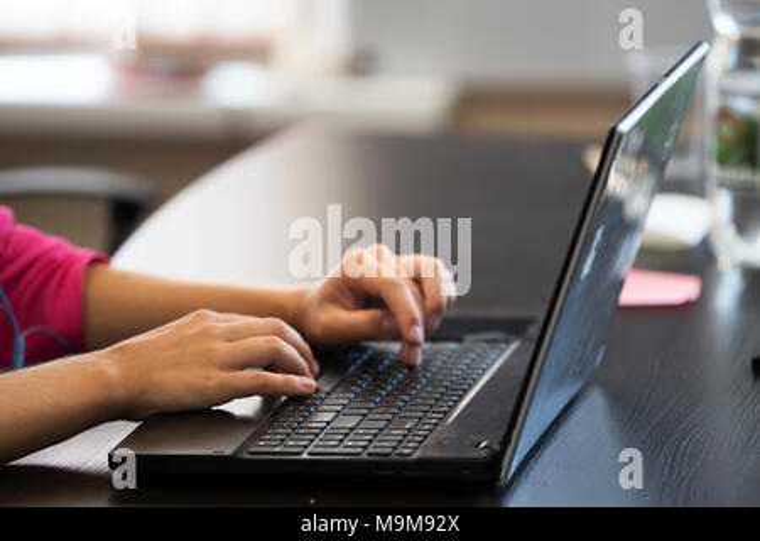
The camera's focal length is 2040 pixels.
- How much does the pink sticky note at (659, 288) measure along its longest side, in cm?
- I make the pink sticky note at (659, 288) about 7.0 centimeters.
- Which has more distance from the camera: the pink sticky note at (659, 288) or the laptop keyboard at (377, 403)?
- The pink sticky note, it's more distant.
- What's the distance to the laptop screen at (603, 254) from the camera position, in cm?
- 134.6 centimeters from the camera.
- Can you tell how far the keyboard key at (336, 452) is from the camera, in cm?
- About 129.6 centimeters from the camera.
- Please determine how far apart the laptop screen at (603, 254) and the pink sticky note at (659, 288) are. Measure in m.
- Roughly 0.440 meters.
